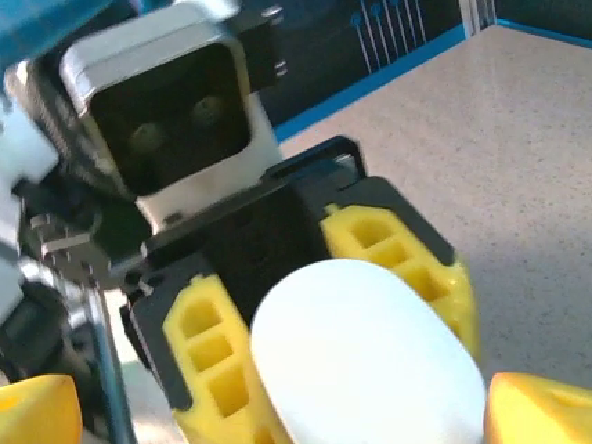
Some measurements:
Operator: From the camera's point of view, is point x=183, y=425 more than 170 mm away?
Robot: No.
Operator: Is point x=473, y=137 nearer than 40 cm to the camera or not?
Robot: No.
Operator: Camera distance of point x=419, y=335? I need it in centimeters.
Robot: The camera is 11.8 cm from point x=419, y=335.
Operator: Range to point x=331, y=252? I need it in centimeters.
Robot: It's roughly 16.5 cm from the lens.
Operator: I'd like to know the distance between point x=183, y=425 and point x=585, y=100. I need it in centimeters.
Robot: ~65.9 cm
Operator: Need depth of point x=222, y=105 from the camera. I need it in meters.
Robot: Roughly 0.145 m from the viewpoint.
